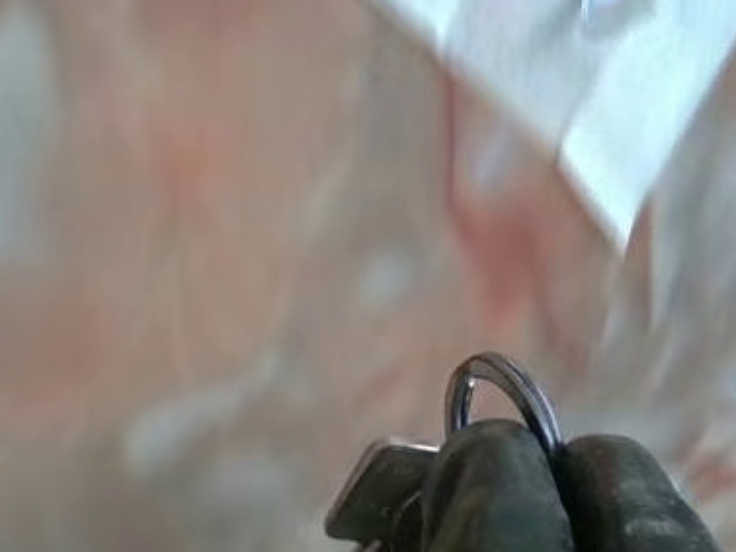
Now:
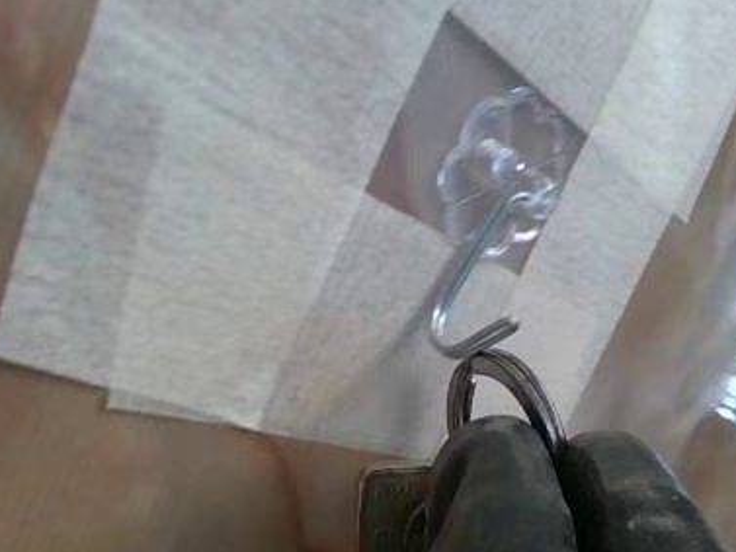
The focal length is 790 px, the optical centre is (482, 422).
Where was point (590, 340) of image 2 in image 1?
[683, 81]
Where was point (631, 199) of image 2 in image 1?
out of view
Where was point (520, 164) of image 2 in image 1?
out of view
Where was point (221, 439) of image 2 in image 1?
[407, 48]
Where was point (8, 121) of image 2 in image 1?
out of view
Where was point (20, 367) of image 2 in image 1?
out of view
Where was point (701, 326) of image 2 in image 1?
out of view
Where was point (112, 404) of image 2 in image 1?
out of view
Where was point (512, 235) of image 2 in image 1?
out of view
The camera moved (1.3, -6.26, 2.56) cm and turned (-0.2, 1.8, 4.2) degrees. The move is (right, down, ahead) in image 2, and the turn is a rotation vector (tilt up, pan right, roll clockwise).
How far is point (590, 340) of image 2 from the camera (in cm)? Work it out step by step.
Same point in image 1: (683, 81)
Lens distortion: small
Corrected for the turn = (683, 81) rotated by (0.2, -1.8, -4.2) degrees = (632, 67)
Shift in y = 67 − 340 = -273 px
Pixels from centre = 67 − 422 = -355 px
Depth = (focal length × move down − pixels from centre × move ahead) / shift = (790 × (-6.26) − (-355) × 2.56) / (-273) = (-4945.4 − (-908.8)) / (-273) = -4036.6 / (-273) = 14.8 cm
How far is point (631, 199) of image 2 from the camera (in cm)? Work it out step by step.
Same point in image 1: out of view, so can't triangulate
Depth ≈ 13.3 cm
